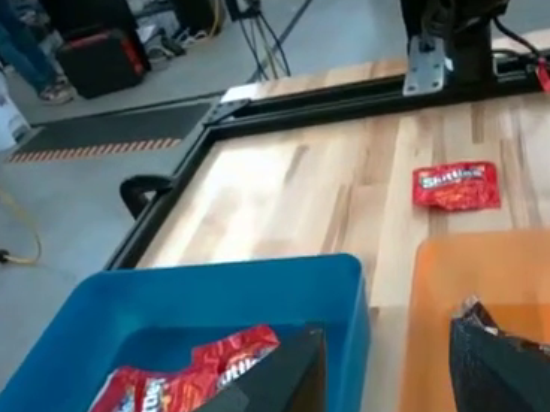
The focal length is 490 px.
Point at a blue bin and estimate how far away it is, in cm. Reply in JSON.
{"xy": [136, 317], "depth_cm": 44.3}
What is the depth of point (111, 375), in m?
0.40
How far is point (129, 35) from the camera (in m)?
3.88
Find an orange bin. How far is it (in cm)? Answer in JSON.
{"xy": [544, 276], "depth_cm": 35.0}
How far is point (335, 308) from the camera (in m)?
0.39
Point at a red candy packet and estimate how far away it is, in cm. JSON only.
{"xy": [455, 187], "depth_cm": 47.5}
